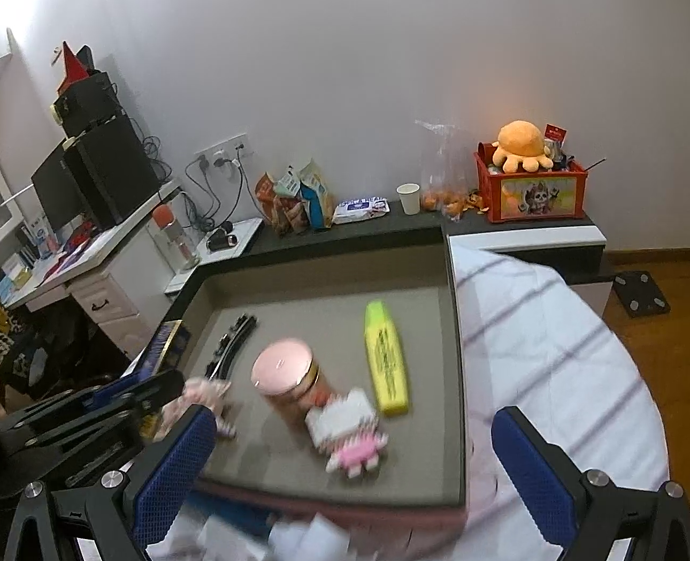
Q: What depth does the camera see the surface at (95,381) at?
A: 139.2cm
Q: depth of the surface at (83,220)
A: 128.5cm
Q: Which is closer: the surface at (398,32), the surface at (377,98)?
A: The surface at (398,32)
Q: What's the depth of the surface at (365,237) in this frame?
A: 31.3cm
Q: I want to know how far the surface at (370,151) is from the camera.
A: 107.6cm
